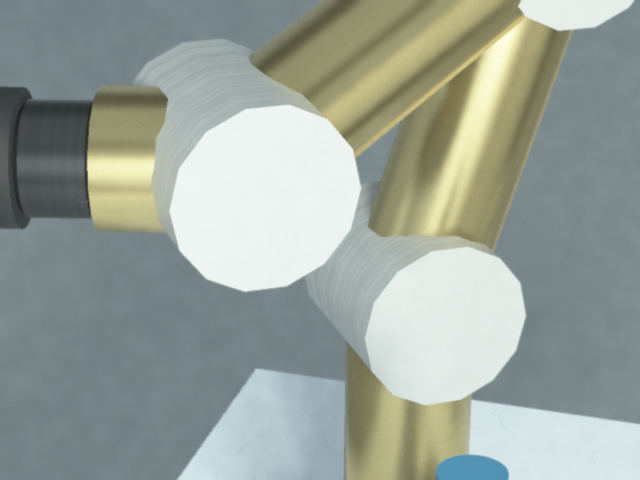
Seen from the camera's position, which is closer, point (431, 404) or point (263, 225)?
point (263, 225)

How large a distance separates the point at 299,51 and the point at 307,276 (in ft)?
0.77

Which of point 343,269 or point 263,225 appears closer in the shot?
point 263,225

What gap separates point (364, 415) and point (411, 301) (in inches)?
3.91

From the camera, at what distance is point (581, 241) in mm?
4190

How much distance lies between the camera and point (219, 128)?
3.474 ft

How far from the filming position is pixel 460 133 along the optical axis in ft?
4.04

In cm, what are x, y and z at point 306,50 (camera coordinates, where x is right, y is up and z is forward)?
(-0.7, 9.8, 112.4)

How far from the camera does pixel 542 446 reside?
152.8 centimetres

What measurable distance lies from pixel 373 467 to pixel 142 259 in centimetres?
280.6

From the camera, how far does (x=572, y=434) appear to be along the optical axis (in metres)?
1.54

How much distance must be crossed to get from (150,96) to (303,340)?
2.68 meters

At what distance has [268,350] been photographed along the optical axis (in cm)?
374.6

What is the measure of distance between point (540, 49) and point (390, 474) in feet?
0.91

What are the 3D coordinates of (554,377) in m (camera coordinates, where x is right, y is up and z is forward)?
(0.397, -0.233, 3.663)

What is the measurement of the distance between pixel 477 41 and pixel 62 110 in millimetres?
229

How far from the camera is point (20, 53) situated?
204.16 inches

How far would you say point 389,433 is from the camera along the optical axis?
1297mm

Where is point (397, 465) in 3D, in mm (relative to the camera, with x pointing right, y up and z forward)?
(47, -136, 1305)

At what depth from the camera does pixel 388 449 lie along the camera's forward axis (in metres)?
1.30
